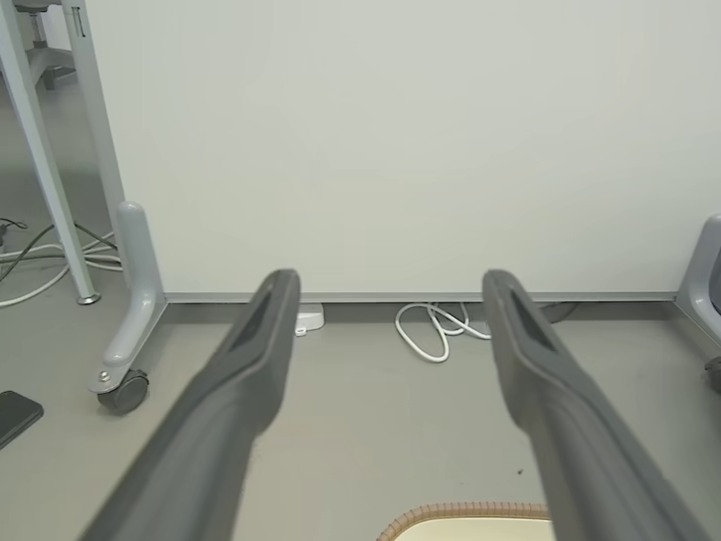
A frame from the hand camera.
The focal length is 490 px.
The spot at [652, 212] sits 73.6 cm from the camera.
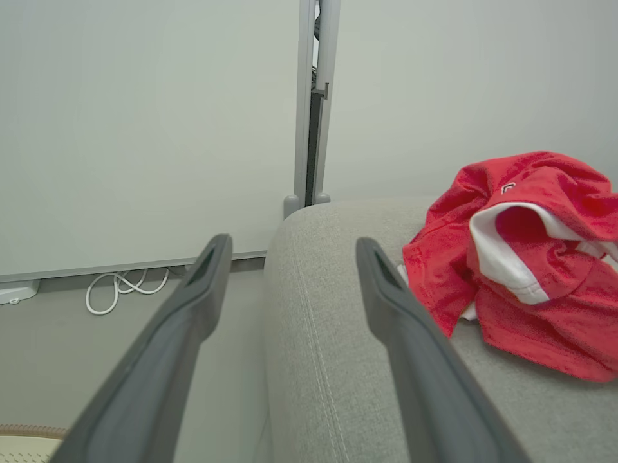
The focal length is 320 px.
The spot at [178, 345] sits 6.8 cm from the camera.
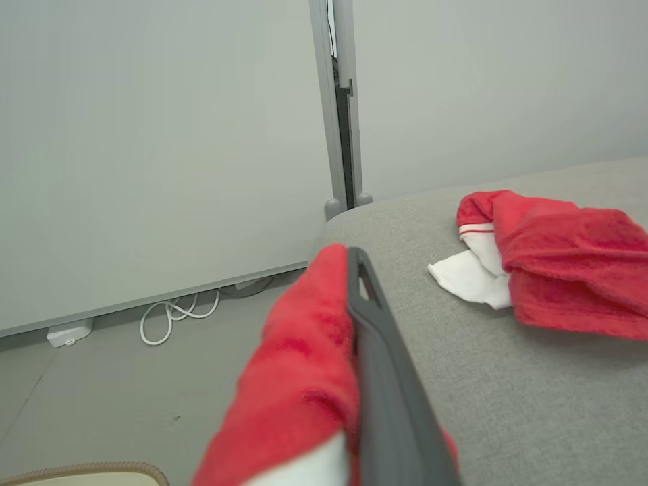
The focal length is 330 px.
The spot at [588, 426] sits 19.2 cm from the camera.
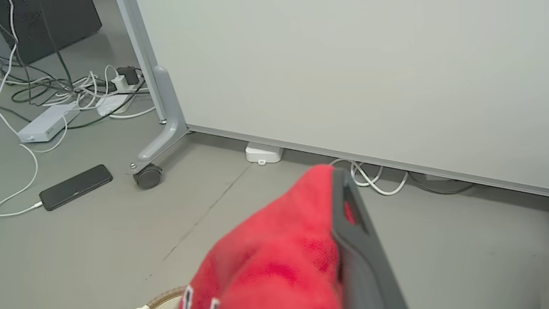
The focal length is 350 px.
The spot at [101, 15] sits 229.6 cm from the camera.
